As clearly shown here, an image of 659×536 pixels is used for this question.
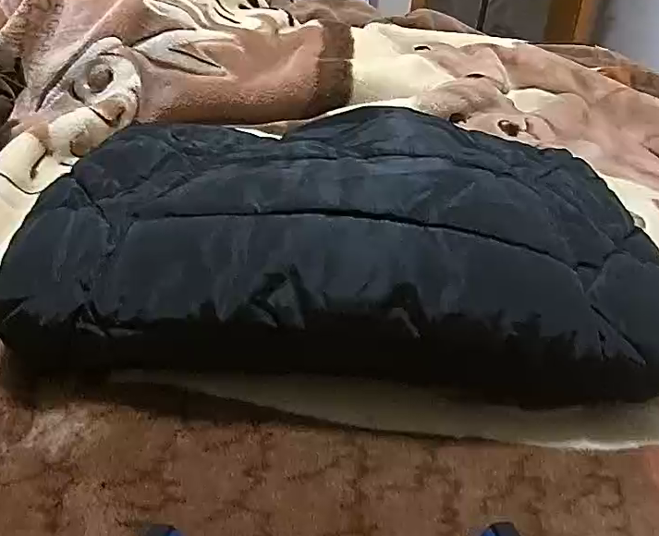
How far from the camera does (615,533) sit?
0.944 ft

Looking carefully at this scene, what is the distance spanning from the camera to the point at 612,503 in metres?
0.307

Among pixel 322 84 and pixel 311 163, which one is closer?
pixel 311 163

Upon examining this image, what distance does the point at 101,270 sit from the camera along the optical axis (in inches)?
13.47

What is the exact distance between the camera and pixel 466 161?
1.368 feet

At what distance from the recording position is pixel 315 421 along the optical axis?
0.356 metres

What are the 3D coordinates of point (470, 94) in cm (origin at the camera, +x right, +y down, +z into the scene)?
(20.8, -26.7, 81.3)

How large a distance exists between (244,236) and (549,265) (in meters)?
0.195

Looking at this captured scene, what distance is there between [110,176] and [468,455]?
0.337 meters

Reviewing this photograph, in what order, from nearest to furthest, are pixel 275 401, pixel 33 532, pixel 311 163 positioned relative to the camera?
pixel 33 532, pixel 275 401, pixel 311 163

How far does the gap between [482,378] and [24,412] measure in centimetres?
30.6

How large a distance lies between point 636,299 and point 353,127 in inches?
10.44

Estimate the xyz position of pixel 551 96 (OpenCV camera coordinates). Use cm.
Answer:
(36.3, -30.0, 87.4)

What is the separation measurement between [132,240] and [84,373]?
101 millimetres

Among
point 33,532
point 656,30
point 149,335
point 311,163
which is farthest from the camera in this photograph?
point 656,30

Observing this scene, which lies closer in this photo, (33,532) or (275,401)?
(33,532)

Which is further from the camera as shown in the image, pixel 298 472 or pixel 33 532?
pixel 298 472

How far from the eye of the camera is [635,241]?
416 millimetres

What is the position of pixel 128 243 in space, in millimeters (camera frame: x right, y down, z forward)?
(-129, -19, 351)

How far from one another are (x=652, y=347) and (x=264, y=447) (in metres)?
0.271

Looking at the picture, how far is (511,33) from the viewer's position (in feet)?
10.107

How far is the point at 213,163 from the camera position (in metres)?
0.430

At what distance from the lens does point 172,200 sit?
37.5 centimetres
